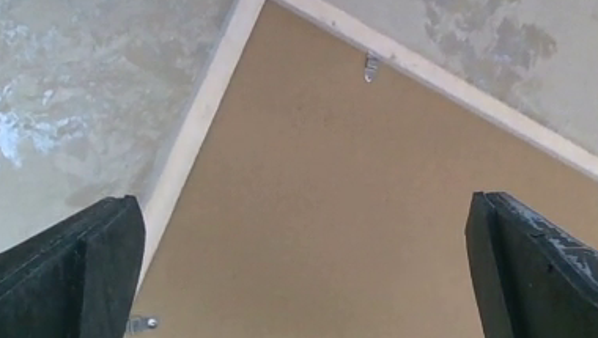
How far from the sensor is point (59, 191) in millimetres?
391

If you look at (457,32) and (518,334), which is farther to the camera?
(457,32)

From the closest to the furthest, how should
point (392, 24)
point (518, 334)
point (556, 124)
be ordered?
point (518, 334) → point (392, 24) → point (556, 124)

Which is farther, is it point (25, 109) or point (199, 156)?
point (199, 156)

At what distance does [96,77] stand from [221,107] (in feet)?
0.250

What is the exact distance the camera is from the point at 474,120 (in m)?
0.500

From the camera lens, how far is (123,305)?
0.469ft

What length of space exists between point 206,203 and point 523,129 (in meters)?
0.253

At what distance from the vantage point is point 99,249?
0.413 ft

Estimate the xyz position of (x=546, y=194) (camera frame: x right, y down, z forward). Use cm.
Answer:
(19.4, 2.0, 52.2)

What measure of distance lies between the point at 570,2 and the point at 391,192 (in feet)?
0.787

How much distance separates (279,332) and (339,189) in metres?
0.098

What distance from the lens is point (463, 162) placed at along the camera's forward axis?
494 mm

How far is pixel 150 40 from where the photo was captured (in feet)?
1.358

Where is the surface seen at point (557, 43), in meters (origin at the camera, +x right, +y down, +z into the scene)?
(0.214, -0.103, 0.538)

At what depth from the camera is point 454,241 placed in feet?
1.597

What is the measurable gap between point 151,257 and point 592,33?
401 millimetres

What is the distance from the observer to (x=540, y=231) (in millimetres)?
115

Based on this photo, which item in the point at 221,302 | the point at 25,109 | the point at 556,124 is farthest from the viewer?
the point at 556,124

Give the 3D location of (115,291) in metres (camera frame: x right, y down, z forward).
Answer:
(-0.035, 0.023, 0.136)

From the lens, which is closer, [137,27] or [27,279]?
[27,279]

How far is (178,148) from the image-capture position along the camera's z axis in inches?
16.41

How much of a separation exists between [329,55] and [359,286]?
0.511 ft
